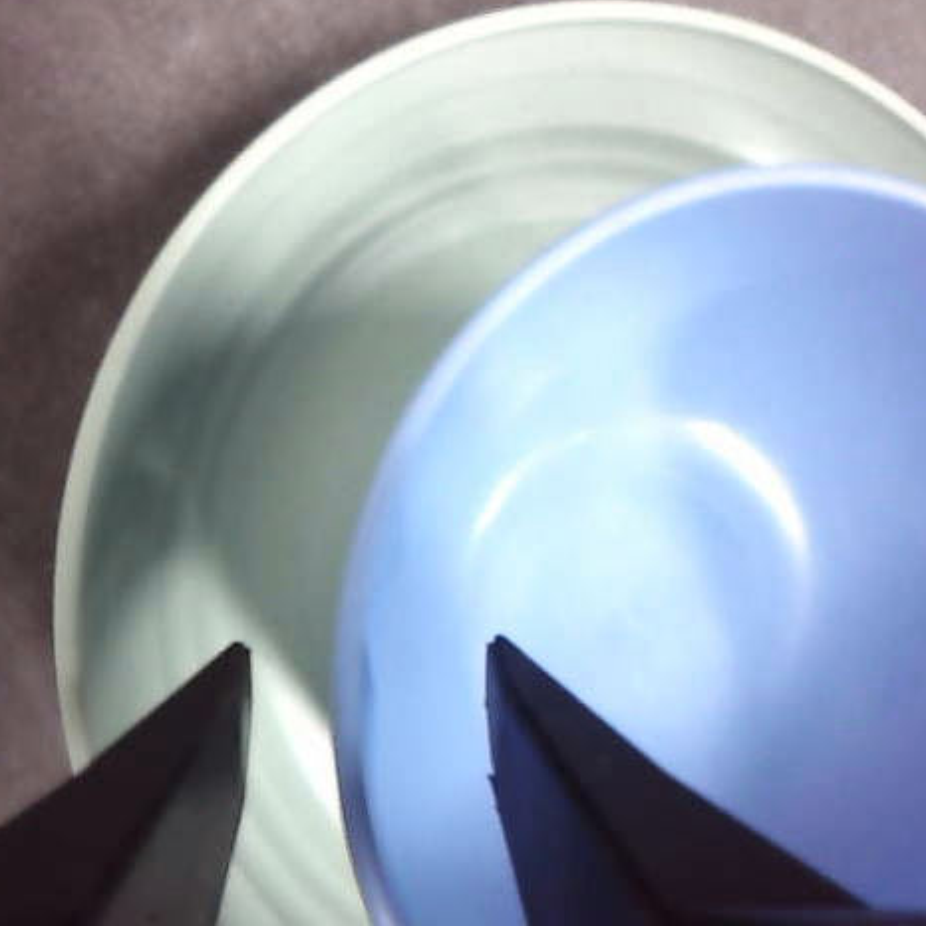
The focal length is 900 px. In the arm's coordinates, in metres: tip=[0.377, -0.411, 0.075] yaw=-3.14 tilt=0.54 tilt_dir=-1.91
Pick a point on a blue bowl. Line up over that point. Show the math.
Blue bowl: at (690, 469)
Spot straight below the gripper: (363, 660)
Error right in the picture ≈ 0.066 m
Error up in the picture ≈ 0.033 m
Picture right, in the arm's axes = (cos(yaw), sin(yaw)) = (cos(-3.14), sin(-3.14)) = (-1.000, -0.002)
Picture up, in the arm's axes = (-sin(yaw), cos(yaw)) = (0.002, -1.000)
Move = error right × picture right + error up × picture up = 0.066 × (-1.000, -0.002) + 0.033 × (0.002, -1.000) = (-0.066, -0.033) m
New position = tip + move = (0.377, -0.411) + (-0.066, -0.033) = (0.311, -0.444) m
Distance to move = √((-0.066)² + (-0.033)²) = 0.074 m
Lined up before moving (within 0.02 m)? 0.074 ≥ 0.02, so no
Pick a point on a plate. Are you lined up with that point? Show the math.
Plate: at (275, 340)
Spot straight below the gripper: (363, 660)
Error right in the picture ≈ -0.012 m
Error up in the picture ≈ 0.054 m
Picture right, in the arm's axes = (cos(yaw), sin(yaw)) = (cos(-3.14), sin(-3.14)) = (-1.000, -0.002)
Picture up, in the arm's axes = (-sin(yaw), cos(yaw)) = (0.002, -1.000)
Move = error right × picture right + error up × picture up = -0.012 × (-1.000, -0.002) + 0.054 × (0.002, -1.000) = (0.012, -0.054) m
New position = tip + move = (0.377, -0.411) + (0.012, -0.054) = (0.389, -0.465) m
Distance to move = √(0.012² + (-0.054)²) = 0.055 m
Lined up (within 0.02 m)? 0.055 ≥ 0.02, so no
